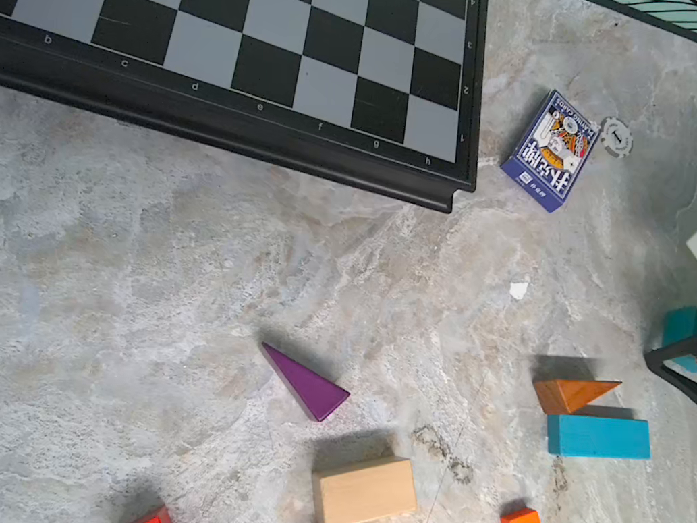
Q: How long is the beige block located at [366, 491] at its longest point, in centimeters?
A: ~6.1 cm
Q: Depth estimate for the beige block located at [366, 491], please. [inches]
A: ~10.8 in
